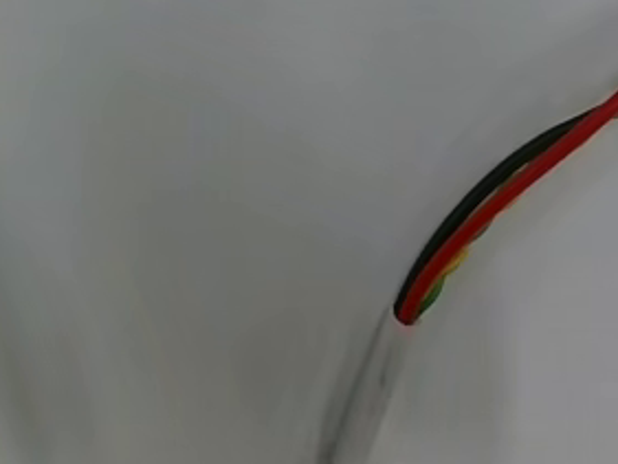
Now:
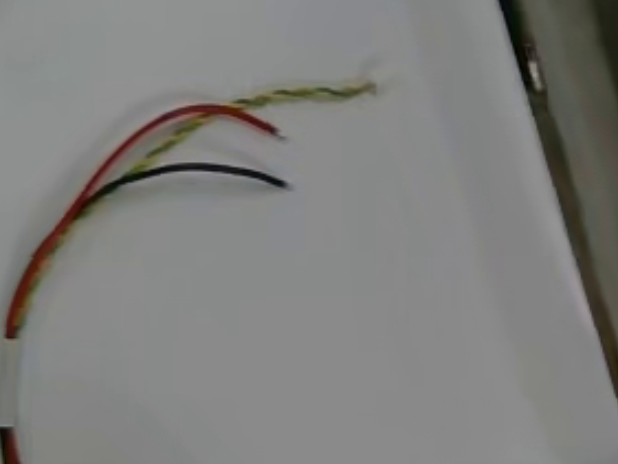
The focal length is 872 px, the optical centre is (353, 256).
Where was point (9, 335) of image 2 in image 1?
[400, 316]
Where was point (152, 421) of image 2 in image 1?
out of view
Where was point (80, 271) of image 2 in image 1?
[569, 224]
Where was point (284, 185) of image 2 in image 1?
out of view
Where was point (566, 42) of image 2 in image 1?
out of view
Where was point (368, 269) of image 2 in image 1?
out of view
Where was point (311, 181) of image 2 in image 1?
out of view
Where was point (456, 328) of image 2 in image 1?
out of view
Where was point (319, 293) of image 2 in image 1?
out of view
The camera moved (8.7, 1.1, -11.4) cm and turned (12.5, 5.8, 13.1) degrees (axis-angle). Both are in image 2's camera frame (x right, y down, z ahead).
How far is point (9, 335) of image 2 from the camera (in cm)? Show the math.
Same point in image 1: (400, 316)
Lens distortion: small
With the camera's turn undone = (400, 316) rotated by (-12.5, -5.8, -13.1) degrees = (347, 509)
Shift in x = 347 - 9 = 338 px
Pixels from centre = 347 - 353 = -6 px
Depth = (focal length × move right - pixels from centre × move ahead) / shift = (872 × 8.7 - (-6) × (-11.4)) / 338 = (7586.4 - 68.4) / 338 = 7518 / 338 = 22.2 cm
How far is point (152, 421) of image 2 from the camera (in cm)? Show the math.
Same point in image 1: out of view, so can't triangulate
Depth by eye ≈ 23.3 cm
